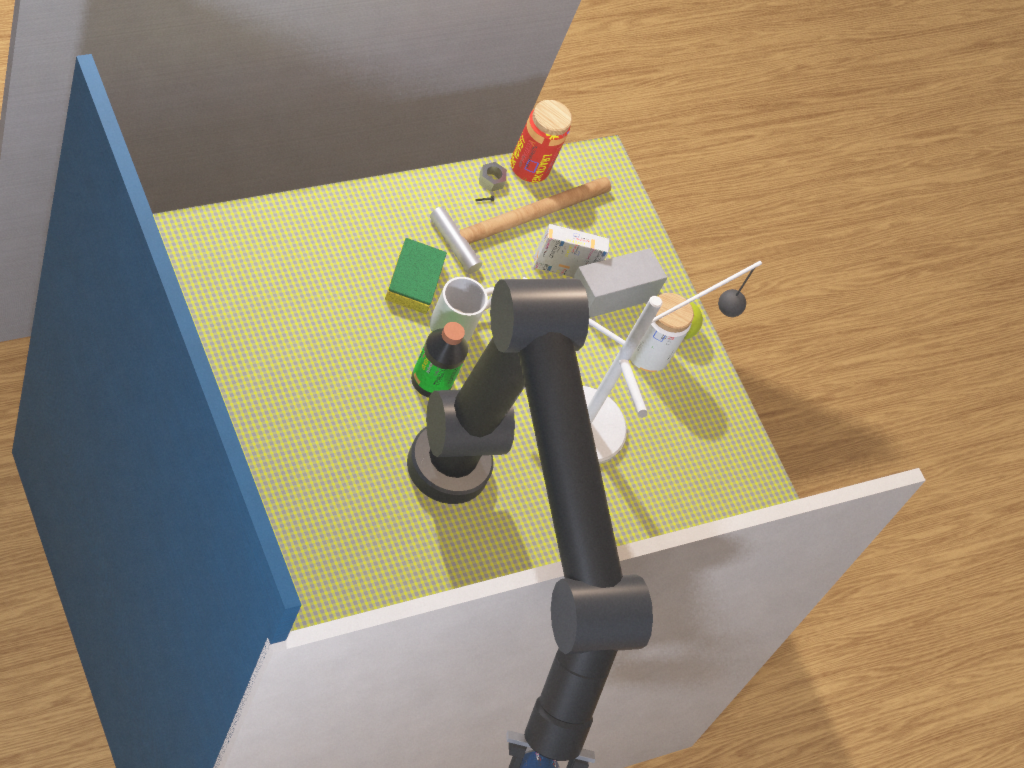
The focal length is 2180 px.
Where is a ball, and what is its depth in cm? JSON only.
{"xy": [732, 303], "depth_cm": 306.0}
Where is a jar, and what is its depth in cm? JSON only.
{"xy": [663, 335], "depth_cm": 318.0}
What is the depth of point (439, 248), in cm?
328.2
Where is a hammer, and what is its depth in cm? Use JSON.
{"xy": [509, 220], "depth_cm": 331.5}
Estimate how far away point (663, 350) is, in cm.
321.1
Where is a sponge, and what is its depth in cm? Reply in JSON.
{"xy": [416, 276], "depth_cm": 320.5}
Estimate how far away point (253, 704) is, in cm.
267.9
